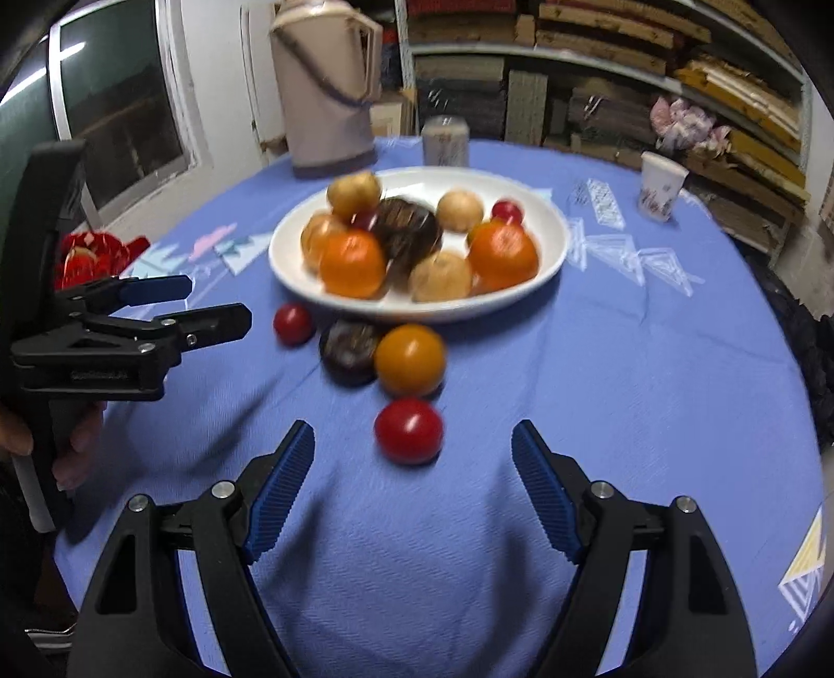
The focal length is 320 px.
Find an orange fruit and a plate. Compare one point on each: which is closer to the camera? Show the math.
Orange fruit: at (352, 267), depth ≈ 19.9 cm
Plate: at (424, 184), depth ≈ 34.1 cm
Comparison: 19.9 < 34.1
Closer: orange fruit
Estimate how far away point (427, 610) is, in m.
0.10
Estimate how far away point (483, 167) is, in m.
0.44
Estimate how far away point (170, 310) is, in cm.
26.1
